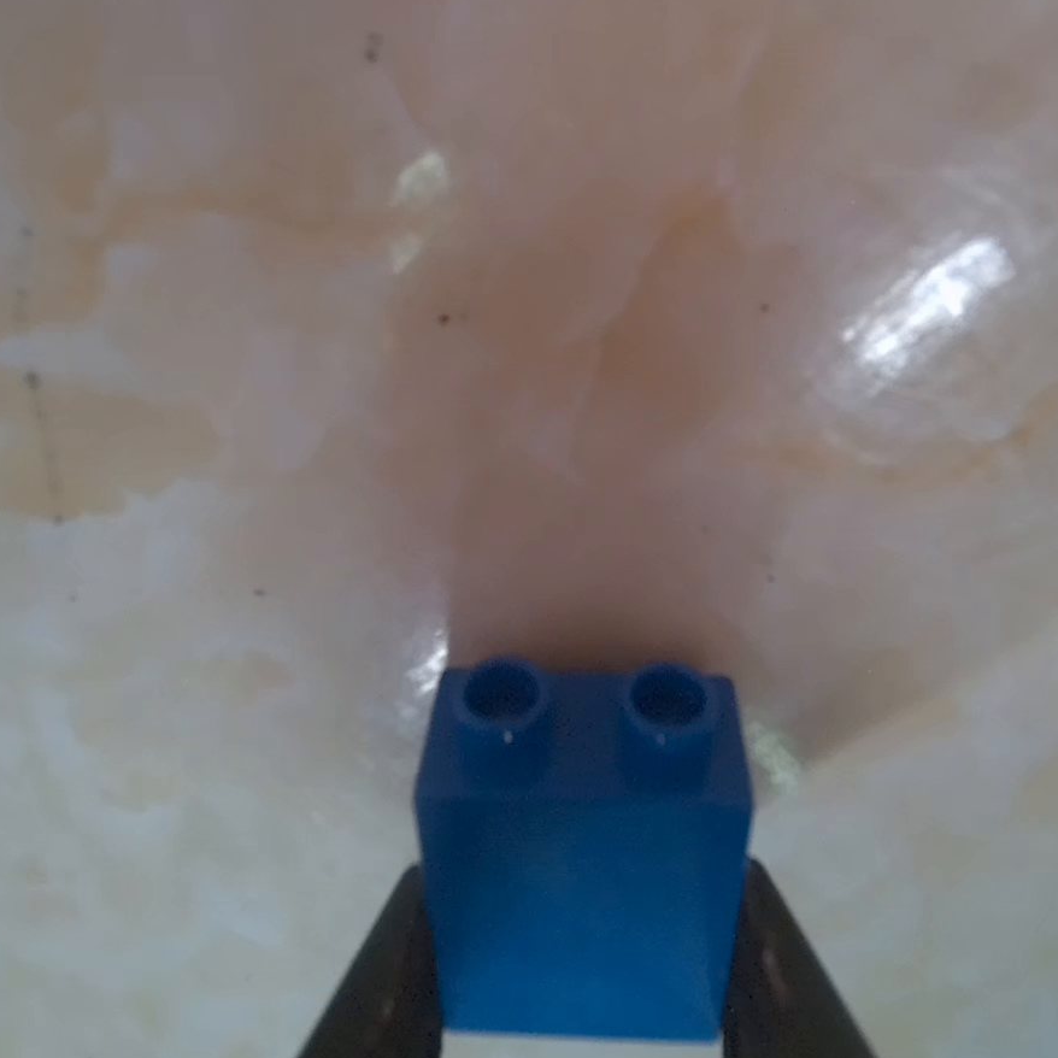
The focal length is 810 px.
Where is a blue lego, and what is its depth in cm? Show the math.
Location: (586, 775)
Opposite edges: (575, 1036), (589, 673)
Apparent size = √((589 − 575)² + (1036 − 673)²) = 363 px
Real size ≈ 3.8 cm
Distance from the camera = focal length × real size ÷ apparent size = 810 × 3.8 ÷ 363 = 8.5 cm
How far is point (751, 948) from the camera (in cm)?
7.9
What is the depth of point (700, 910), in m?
0.080
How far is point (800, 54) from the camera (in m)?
0.063
